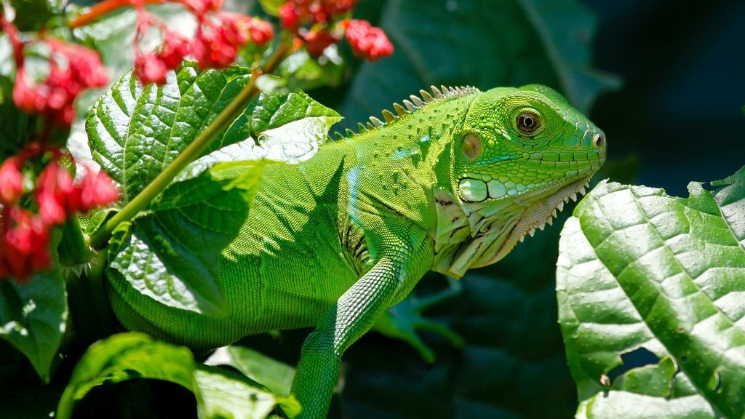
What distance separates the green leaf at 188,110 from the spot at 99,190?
7.6 centimeters
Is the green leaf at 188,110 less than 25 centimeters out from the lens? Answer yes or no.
No
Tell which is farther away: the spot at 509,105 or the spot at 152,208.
The spot at 509,105
